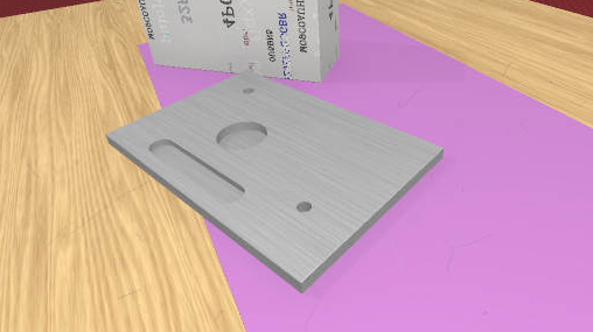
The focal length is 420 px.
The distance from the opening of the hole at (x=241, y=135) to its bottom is 0.7 cm.
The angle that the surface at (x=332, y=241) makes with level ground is 1 deg.
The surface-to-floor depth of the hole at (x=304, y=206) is 0.7 cm.
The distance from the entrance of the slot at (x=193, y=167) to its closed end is 0.4 cm.
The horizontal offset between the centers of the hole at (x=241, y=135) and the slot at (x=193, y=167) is 4.1 cm.
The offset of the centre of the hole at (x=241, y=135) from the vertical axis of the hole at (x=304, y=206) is 8.2 cm.
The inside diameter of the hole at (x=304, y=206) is 0.8 cm.
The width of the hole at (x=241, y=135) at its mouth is 3.3 cm.
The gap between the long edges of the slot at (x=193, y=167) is 1.5 cm.
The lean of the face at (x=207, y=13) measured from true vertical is 0 deg.
